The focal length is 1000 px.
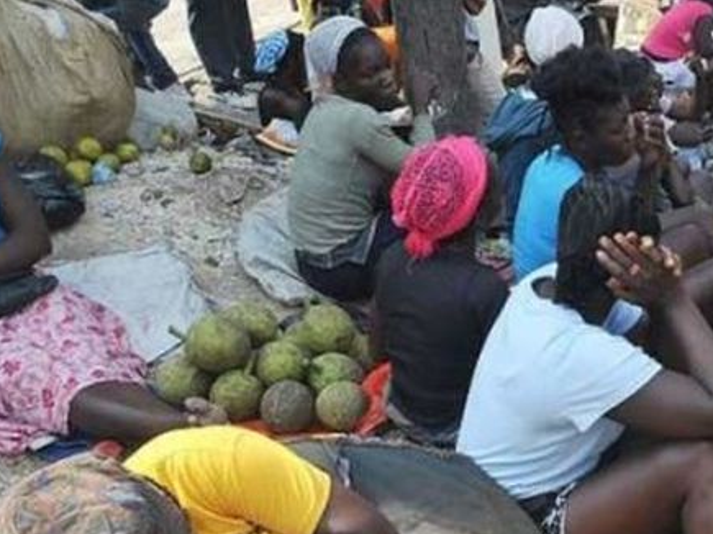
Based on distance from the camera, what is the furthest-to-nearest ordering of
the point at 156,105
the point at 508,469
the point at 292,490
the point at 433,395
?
the point at 156,105 → the point at 433,395 → the point at 508,469 → the point at 292,490

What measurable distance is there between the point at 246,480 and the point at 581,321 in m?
0.88

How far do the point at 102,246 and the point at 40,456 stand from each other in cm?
136

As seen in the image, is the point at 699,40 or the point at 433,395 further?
the point at 699,40

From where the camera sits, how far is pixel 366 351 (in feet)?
12.6

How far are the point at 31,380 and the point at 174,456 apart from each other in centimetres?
142

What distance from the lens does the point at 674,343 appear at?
2433 millimetres

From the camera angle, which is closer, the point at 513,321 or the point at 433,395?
the point at 513,321

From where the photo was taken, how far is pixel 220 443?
6.89 ft

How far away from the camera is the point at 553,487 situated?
253cm

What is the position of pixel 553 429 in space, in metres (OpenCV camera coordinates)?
(0.49, 0.41, 2.45)

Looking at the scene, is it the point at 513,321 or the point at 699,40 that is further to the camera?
the point at 699,40

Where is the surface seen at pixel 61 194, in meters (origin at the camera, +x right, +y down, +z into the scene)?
(-1.32, -0.32, 4.67)

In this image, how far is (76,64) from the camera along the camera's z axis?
16.6 feet

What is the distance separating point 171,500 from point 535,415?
90 centimetres

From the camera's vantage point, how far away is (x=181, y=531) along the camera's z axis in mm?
1980

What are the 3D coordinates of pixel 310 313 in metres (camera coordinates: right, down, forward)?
(-0.17, 0.18, 3.93)

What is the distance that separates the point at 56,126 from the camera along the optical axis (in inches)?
200

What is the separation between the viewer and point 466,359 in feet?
9.83

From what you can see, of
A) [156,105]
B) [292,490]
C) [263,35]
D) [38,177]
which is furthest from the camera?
[263,35]

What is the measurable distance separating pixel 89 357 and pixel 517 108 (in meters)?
2.10

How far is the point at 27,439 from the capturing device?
11.2ft

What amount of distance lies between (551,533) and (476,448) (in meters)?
0.29
